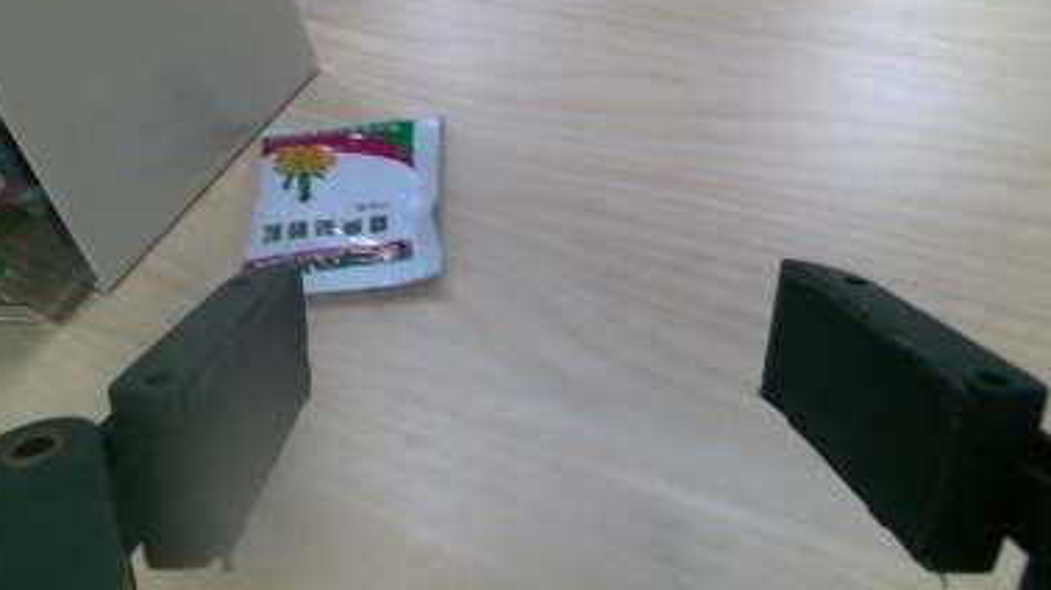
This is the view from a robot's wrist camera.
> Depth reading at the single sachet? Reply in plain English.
About 20.8 centimeters from the camera.
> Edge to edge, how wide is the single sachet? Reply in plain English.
6.5 centimeters or so.
